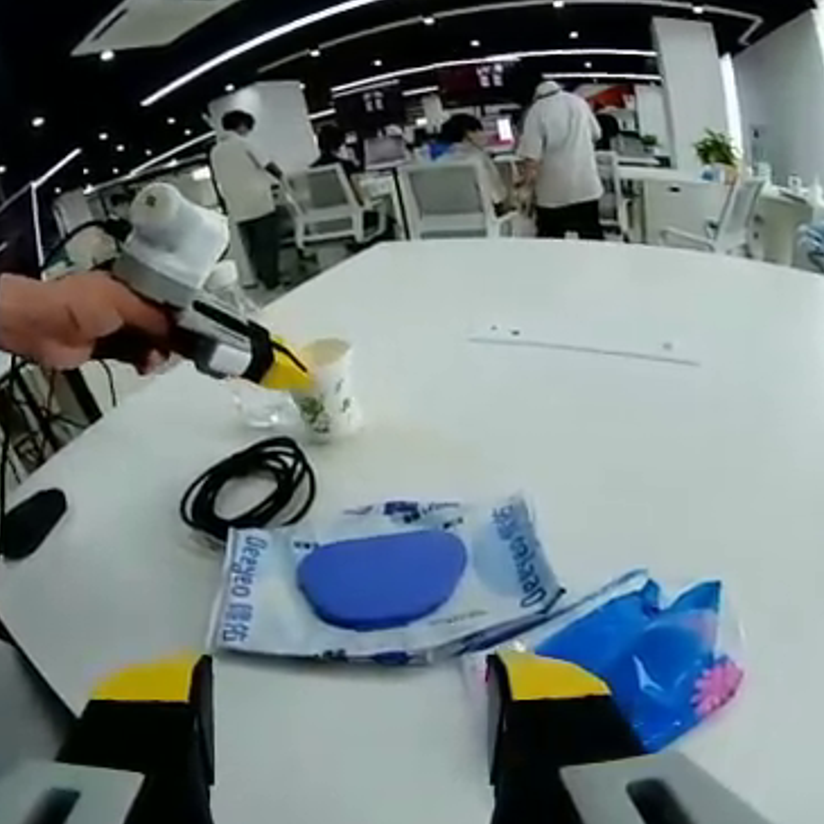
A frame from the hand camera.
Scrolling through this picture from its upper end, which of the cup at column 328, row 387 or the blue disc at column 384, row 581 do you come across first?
the cup
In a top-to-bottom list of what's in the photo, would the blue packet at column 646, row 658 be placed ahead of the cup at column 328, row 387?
no
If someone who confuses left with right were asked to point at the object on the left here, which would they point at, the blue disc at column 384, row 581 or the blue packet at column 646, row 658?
the blue packet
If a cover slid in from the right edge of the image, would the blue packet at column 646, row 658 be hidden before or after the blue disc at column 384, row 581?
before
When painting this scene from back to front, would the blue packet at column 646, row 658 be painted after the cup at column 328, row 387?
yes
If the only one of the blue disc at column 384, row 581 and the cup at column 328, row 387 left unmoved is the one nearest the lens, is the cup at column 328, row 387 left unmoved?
no
